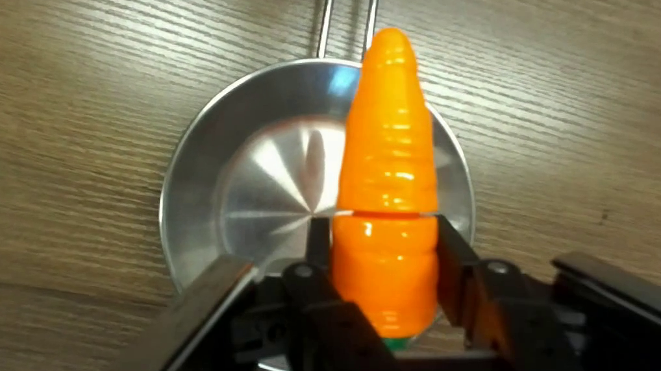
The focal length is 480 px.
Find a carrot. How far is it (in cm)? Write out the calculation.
Position in the image: (387, 165)
Edges: (339, 188), (436, 188)
Span in pixels = 436 - 339 = 97 px
Real span ≈ 3.0 cm
Distance from the camera = focal length * real span / span in pixels = 480 * 3.0 / 97 = 14.8 cm
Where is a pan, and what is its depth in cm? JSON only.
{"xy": [264, 205], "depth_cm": 23.2}
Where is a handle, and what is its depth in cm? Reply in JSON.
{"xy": [372, 10], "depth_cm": 23.6}
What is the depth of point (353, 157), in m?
0.148
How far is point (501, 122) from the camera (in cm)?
24.6
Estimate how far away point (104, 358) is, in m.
0.228
